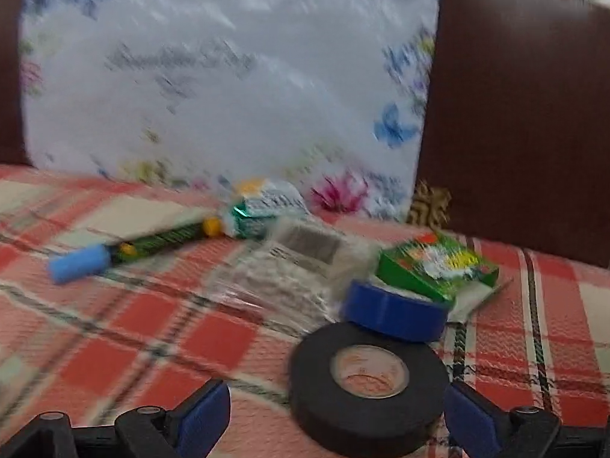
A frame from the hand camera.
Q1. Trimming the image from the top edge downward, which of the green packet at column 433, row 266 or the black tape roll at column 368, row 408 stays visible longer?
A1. the black tape roll

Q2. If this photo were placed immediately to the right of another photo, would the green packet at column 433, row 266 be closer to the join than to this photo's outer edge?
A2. no

